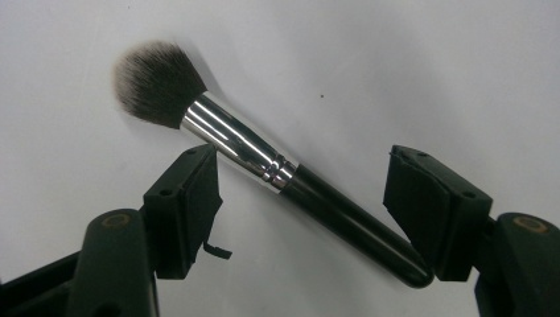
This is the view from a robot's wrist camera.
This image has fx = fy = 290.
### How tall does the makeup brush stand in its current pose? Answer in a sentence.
It stands 26 mm high.

